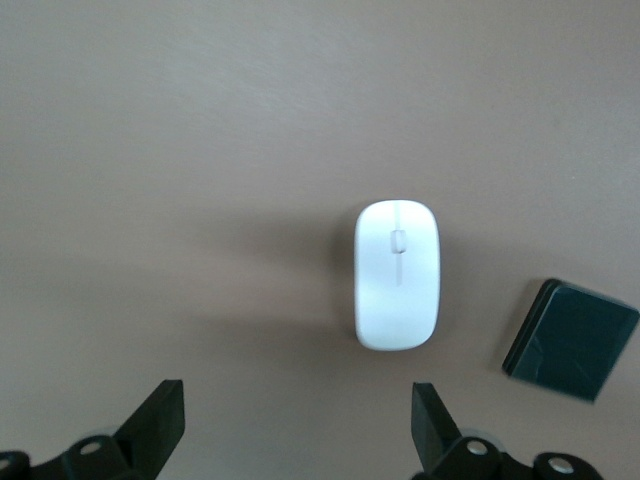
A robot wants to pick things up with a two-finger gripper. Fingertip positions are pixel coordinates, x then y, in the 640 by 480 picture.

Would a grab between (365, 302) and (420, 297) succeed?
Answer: No

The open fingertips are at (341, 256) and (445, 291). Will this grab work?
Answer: Yes

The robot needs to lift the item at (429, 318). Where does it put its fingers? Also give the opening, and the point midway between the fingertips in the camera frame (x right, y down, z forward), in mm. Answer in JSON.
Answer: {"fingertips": [[340, 274], [447, 272]], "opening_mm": 80, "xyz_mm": [53, 22, 289]}

